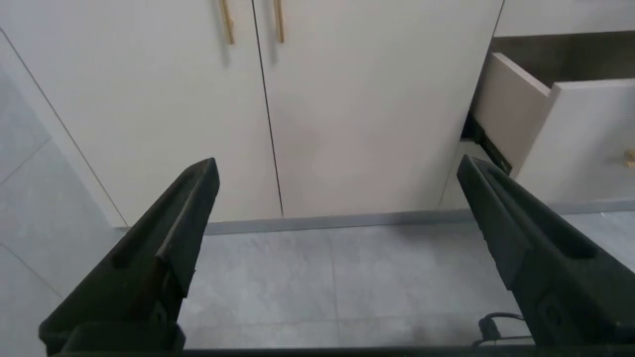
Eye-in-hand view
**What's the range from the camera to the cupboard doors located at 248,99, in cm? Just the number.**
61.6

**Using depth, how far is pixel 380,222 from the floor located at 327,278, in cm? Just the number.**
23.6

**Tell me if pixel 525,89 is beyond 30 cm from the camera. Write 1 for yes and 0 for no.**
1

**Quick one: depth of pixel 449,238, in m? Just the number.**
0.920

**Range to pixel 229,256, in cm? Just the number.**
89.6

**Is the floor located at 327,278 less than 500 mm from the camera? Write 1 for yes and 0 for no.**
0

